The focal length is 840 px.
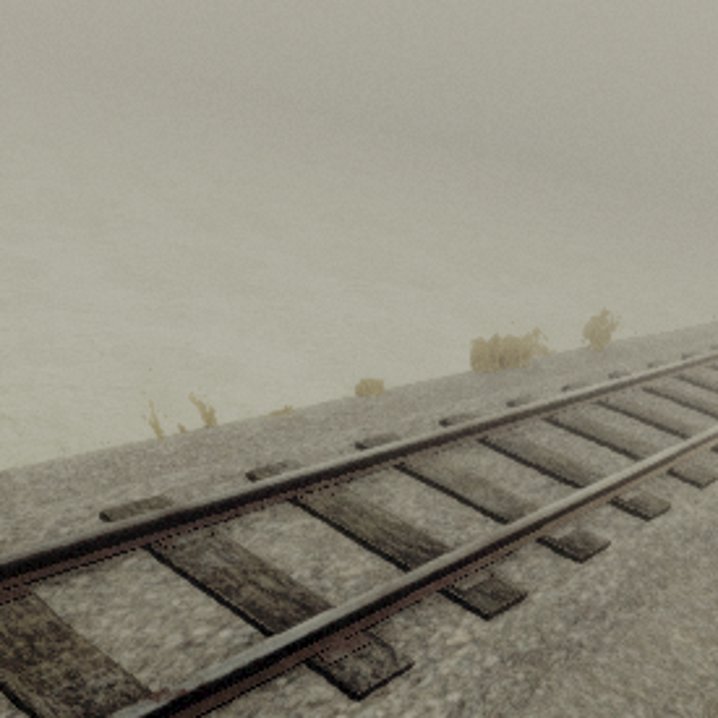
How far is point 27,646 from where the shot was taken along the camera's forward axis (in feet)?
14.4

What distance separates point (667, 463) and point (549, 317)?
518 inches

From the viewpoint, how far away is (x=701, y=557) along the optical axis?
24.5 ft

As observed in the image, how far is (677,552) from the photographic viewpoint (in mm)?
7327

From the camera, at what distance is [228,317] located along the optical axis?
1634 cm

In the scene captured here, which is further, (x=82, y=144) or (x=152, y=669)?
(x=82, y=144)

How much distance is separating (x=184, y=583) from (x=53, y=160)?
25283 mm

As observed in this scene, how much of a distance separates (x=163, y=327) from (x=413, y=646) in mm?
10768

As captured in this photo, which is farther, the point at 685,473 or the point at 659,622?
the point at 685,473

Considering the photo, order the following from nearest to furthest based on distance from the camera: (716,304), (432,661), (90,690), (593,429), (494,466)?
(90,690)
(432,661)
(494,466)
(593,429)
(716,304)

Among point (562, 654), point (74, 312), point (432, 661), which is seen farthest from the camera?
point (74, 312)

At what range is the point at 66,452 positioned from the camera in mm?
9636

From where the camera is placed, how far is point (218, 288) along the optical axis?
18.2m

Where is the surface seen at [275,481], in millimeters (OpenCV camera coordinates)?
(-654, 983, 6511)

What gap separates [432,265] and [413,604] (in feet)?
67.7

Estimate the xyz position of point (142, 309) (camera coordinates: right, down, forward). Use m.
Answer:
(-3.91, -0.77, 15.76)

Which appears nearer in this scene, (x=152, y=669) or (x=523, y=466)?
(x=152, y=669)

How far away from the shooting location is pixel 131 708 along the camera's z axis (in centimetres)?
382

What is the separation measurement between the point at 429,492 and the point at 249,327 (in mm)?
9092
